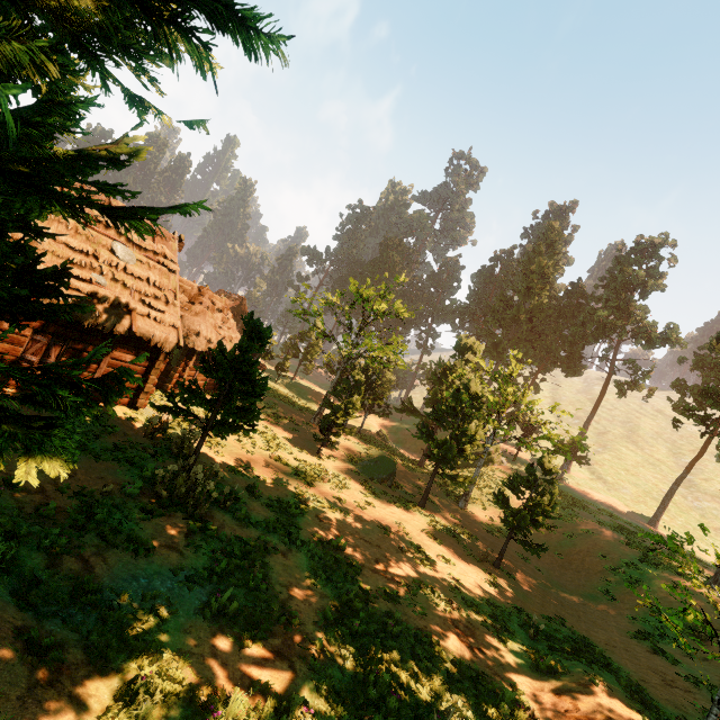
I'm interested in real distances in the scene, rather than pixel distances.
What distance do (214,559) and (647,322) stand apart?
152 feet

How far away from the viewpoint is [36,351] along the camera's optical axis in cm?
1255

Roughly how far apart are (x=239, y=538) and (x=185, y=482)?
9.77 ft

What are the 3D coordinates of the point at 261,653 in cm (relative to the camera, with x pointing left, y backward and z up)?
(192, -704, -573)

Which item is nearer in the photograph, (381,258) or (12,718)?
(12,718)

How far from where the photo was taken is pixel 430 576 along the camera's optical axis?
1374 cm

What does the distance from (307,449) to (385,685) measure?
55.9ft

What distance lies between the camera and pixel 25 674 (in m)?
4.42

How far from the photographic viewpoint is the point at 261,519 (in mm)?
12250

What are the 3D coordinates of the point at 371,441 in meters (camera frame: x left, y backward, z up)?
(-1.15, -35.06, -7.94)

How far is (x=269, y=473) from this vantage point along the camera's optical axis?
55.4 feet

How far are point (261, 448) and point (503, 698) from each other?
46.9 feet

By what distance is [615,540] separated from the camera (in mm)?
23984

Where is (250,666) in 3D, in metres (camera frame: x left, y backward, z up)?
(2.03, -6.65, -5.66)

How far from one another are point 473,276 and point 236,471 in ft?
204

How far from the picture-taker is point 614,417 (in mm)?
71375

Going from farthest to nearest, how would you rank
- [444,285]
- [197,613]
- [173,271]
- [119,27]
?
1. [444,285]
2. [173,271]
3. [197,613]
4. [119,27]

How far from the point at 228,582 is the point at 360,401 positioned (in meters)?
18.9

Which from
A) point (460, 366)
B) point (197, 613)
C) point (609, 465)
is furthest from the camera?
point (609, 465)

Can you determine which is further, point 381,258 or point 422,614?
point 381,258

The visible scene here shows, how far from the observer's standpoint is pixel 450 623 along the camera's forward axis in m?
11.2

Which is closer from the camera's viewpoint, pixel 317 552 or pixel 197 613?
pixel 197 613

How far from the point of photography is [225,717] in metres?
5.46
